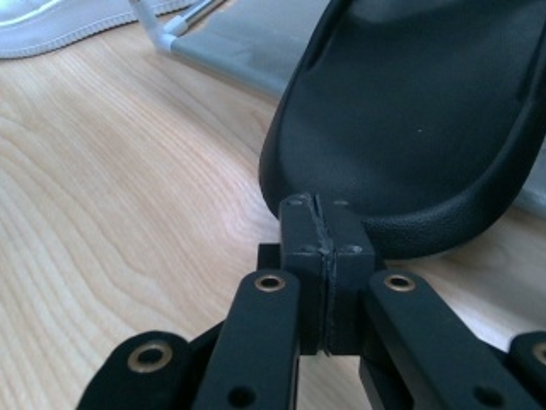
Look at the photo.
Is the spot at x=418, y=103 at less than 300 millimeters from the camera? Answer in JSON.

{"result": true}

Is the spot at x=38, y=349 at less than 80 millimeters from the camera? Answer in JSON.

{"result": false}

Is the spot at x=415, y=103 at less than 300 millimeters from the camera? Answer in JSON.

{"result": true}

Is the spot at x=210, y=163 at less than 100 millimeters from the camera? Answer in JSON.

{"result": false}

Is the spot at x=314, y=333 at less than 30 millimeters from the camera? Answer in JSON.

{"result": false}

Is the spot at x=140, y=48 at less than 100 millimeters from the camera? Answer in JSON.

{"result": false}

